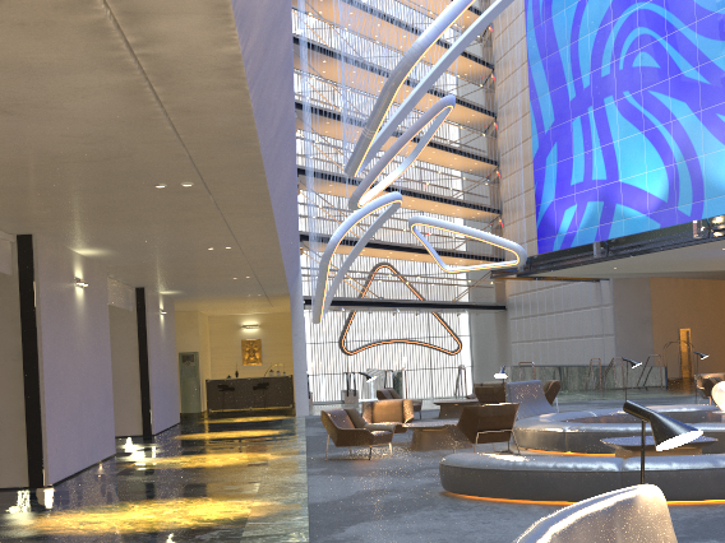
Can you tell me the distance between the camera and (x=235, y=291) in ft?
96.6

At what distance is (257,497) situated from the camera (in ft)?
41.6

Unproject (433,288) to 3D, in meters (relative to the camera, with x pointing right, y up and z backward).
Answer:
(3.33, -0.83, -53.55)

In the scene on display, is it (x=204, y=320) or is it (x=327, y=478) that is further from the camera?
(x=204, y=320)

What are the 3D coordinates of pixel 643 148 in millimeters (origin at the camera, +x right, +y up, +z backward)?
(8664, 3767, -35515)

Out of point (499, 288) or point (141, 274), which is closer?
point (141, 274)

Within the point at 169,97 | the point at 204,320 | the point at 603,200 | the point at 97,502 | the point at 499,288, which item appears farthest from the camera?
the point at 499,288

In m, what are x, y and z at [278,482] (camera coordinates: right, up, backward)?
(-1.06, -2.68, -14.21)

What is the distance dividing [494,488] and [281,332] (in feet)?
105

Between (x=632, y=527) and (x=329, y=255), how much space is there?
28546mm

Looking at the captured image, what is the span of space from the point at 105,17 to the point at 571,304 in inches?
1815

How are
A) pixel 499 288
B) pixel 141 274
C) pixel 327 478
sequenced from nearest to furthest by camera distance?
1. pixel 327 478
2. pixel 141 274
3. pixel 499 288

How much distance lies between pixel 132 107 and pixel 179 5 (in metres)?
2.38

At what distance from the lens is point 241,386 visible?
38298mm

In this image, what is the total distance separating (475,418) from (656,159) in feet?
68.6

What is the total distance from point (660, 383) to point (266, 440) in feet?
72.6

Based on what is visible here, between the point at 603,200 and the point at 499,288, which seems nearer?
the point at 603,200

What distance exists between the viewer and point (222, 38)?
6812 mm

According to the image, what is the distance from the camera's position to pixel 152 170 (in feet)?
36.2

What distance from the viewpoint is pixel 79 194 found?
12.2 m

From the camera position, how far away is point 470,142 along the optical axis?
5844 cm

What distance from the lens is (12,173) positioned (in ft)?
35.4

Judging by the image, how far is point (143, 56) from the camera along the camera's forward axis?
7085mm
